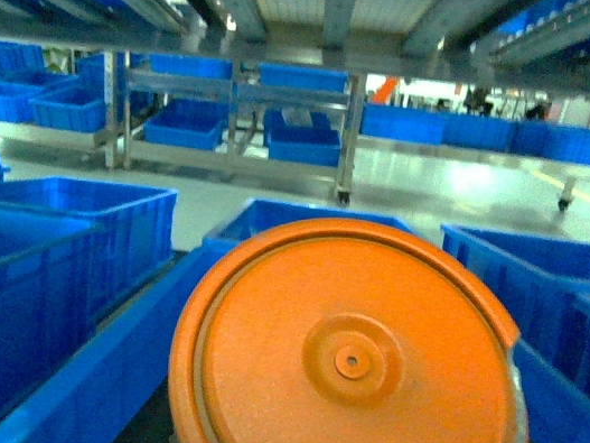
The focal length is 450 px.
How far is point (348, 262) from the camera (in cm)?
6.7
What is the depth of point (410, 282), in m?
0.066
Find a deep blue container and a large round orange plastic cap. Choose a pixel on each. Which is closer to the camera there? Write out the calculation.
Deep blue container: at (133, 214), depth ≈ 78.8 cm
Large round orange plastic cap: at (340, 375), depth ≈ 6.3 cm
Comparison: 6.3 < 78.8
Closer: large round orange plastic cap
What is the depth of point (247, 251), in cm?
6.9
